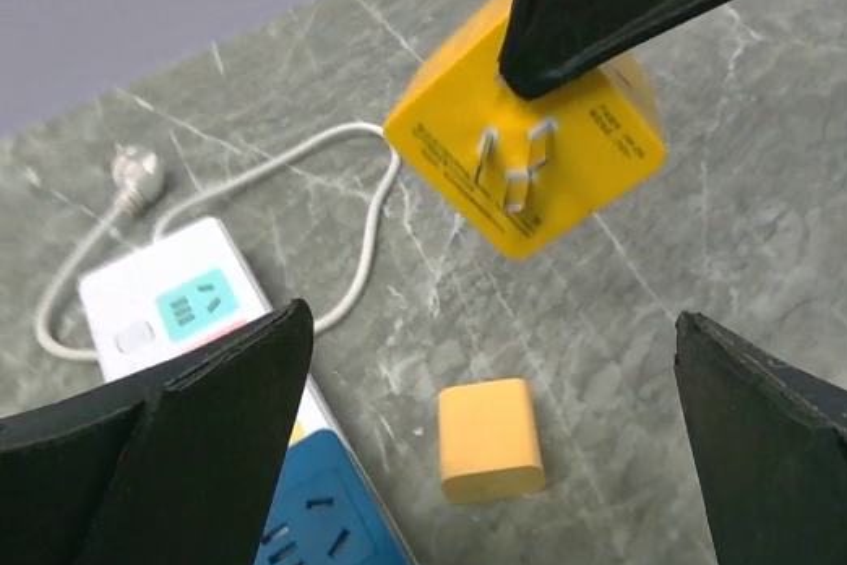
(1) Does a band rising from the image's bottom edge touch the power strip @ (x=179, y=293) before it touches the yellow cube adapter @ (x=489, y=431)?
(1) no
(2) yes
Solution: (1)
(2) Someone directly behind the camera, looking where it looks, wants to face the power strip. Should they turn left or right?
(1) left
(2) right
Solution: (1)
(3) If pixel rows were numbered from the bottom of the photo upward, which of the power strip or the yellow cube adapter would sit on a lower-numbered row?
(1) the yellow cube adapter
(2) the power strip
Solution: (1)
(4) A bar sliding in from the left side of the image would reach which one last, the power strip or the yellow cube adapter?
(1) the power strip
(2) the yellow cube adapter
Solution: (2)
